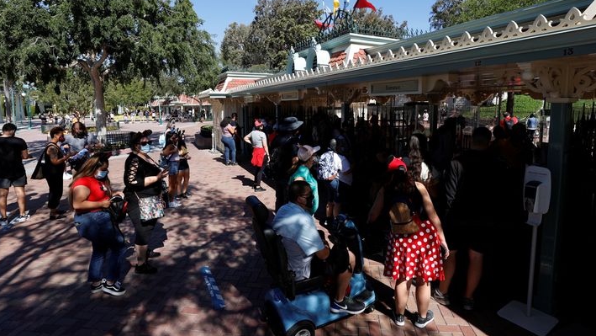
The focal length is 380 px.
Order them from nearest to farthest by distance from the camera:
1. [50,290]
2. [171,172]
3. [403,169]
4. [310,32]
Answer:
[403,169]
[50,290]
[171,172]
[310,32]

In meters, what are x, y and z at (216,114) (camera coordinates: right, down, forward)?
(-3.86, -2.55, 17.86)

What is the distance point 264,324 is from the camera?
137 inches

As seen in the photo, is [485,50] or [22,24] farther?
[22,24]

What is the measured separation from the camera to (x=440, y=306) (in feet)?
12.3

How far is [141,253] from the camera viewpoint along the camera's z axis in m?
4.40

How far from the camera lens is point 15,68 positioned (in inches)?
546

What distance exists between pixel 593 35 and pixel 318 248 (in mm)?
2369

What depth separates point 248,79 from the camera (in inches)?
707

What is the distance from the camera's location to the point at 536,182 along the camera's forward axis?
319 centimetres

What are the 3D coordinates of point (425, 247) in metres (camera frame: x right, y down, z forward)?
(1.09, 0.68, 3.26)

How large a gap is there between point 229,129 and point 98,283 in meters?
7.62

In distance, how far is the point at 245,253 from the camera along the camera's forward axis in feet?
16.7

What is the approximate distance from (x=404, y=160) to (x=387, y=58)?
5.20ft

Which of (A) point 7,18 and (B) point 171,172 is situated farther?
(A) point 7,18

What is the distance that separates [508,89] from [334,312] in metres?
8.15

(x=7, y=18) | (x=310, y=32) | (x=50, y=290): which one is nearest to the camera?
(x=50, y=290)

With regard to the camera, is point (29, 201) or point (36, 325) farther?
point (29, 201)

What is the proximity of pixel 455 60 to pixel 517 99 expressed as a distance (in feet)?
99.5

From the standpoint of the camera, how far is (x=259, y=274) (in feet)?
14.6

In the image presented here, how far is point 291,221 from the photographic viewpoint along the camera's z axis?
2.93 m

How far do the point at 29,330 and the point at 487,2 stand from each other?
125 feet

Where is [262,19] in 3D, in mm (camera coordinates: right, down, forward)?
(-4135, -17256, 44141)
